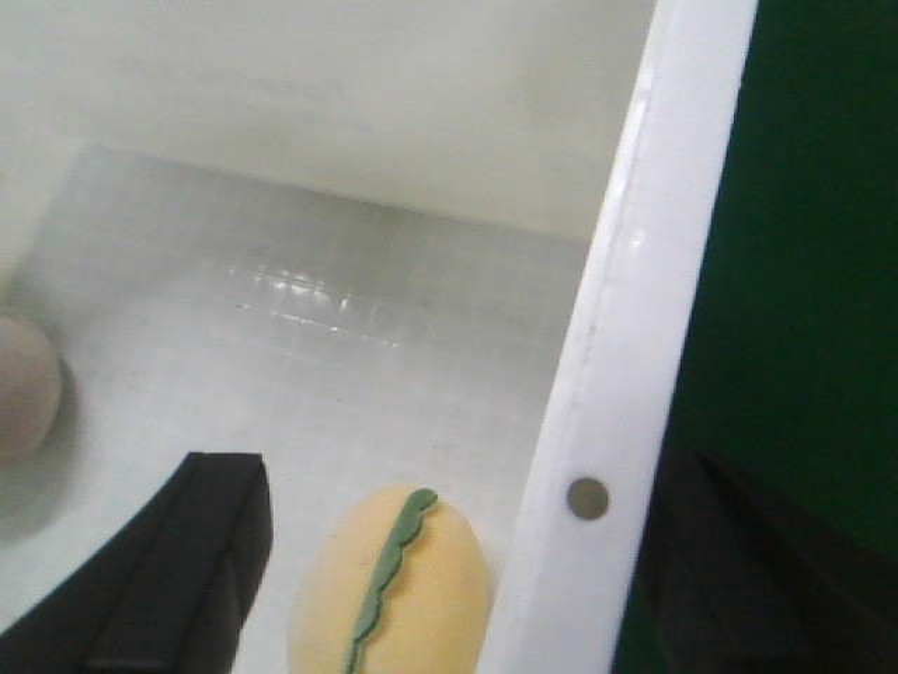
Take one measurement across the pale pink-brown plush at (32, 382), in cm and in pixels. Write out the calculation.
Physical span ≈ 6.7 cm
Opposite edges: (32, 323), (32, 454)
Span in pixels = 454 - 323 = 131 px
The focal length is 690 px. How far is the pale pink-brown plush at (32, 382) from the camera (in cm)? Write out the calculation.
Depth = focal length × physical span / span in pixels = 690 × 6.7 / 131 = 35.3 cm
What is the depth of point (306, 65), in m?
0.265
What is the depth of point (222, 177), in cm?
39.2
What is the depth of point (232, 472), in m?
0.102
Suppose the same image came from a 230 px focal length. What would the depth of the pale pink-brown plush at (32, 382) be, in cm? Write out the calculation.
Depth = focal length × physical span / span in pixels = 230 × 6.7 / 131 = 11.8 cm
